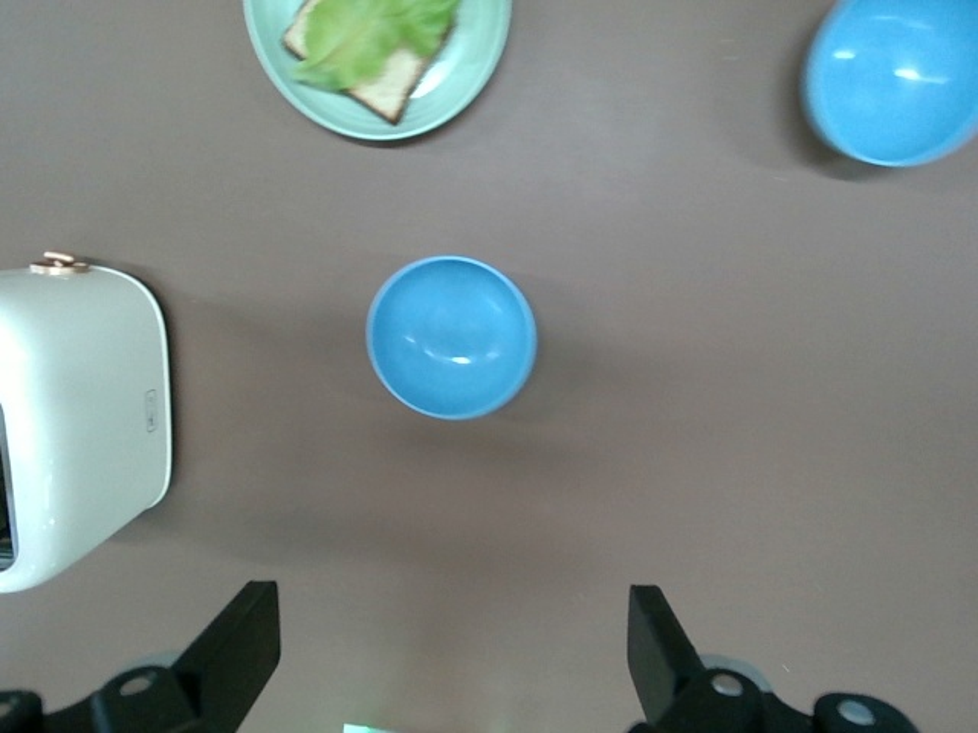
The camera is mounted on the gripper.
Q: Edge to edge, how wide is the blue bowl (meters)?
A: The width across the blue bowl works out to 0.139 m.
